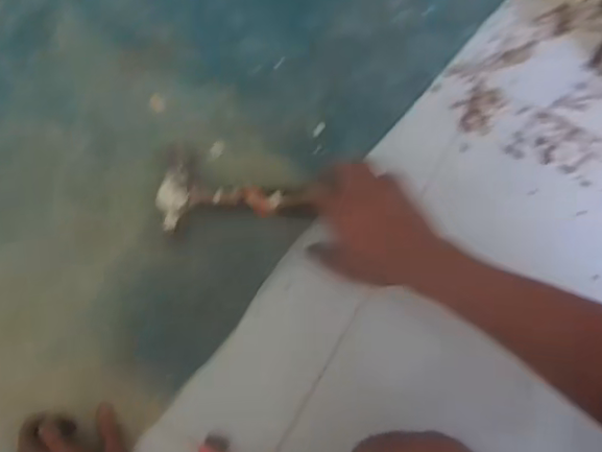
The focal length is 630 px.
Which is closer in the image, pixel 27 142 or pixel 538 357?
pixel 538 357

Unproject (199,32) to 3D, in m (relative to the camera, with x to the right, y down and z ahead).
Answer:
(-0.120, -0.220, 0.734)

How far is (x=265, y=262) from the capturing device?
694 mm

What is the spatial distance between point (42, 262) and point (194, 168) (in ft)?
0.69

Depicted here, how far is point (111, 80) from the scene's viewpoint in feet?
2.38

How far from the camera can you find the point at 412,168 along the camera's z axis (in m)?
0.72

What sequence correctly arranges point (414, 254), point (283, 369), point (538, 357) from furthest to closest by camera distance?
point (283, 369), point (414, 254), point (538, 357)

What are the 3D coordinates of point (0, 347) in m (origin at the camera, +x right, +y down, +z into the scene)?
(-0.350, 0.141, 0.686)

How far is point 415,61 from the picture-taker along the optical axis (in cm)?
73.0

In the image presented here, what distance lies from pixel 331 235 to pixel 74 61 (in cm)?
36.5

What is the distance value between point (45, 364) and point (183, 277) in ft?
0.62

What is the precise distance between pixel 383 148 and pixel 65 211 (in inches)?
14.49

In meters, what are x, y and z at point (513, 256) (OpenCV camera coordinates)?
(0.226, 0.036, 0.719)

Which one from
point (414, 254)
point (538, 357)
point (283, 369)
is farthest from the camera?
point (283, 369)

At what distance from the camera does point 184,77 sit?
73.0 cm

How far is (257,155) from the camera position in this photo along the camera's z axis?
709 mm

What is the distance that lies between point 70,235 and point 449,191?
16.93 inches

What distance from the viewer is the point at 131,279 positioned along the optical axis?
0.70 m

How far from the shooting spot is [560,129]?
721 mm

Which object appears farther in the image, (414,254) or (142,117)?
(142,117)

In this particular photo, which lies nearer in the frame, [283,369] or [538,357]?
[538,357]

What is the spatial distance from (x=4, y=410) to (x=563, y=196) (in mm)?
662

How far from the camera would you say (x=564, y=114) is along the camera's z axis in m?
0.72
